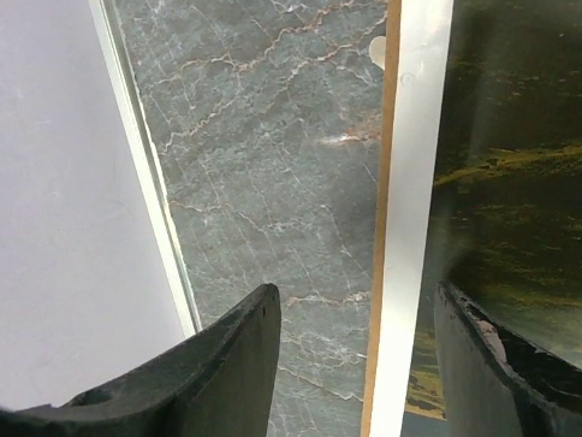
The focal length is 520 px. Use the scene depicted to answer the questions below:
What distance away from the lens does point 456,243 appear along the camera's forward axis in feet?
0.453

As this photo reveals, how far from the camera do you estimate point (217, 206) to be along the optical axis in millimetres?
202

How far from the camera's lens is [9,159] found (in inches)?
10.20

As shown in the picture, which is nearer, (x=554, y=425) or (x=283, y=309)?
(x=554, y=425)

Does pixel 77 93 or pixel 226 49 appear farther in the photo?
pixel 77 93

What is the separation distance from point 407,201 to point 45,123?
199 millimetres

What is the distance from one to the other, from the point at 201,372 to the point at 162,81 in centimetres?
13.2

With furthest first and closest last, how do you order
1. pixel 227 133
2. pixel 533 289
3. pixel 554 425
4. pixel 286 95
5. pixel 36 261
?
pixel 36 261, pixel 227 133, pixel 286 95, pixel 533 289, pixel 554 425

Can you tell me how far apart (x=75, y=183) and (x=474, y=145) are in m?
0.222

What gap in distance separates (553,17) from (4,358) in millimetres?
276

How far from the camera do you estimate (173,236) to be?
0.230 m

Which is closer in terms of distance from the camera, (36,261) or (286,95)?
(286,95)

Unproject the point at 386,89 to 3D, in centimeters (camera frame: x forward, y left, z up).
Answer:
(13.6, -2.6, 3.4)

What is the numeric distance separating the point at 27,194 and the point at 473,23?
8.99 inches

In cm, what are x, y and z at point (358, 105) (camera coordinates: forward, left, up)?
(14.4, -1.9, 3.1)

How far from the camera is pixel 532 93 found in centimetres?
11.0

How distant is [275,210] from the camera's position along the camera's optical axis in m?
0.182

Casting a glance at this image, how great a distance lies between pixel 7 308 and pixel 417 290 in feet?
0.680

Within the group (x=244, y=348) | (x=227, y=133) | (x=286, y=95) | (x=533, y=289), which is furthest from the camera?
(x=227, y=133)

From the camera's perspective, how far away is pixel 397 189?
0.474ft

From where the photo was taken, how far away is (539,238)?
12.2 cm

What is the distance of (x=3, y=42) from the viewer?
9.86 inches

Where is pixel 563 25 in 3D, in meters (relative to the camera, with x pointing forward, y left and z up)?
(0.101, -0.056, 0.040)
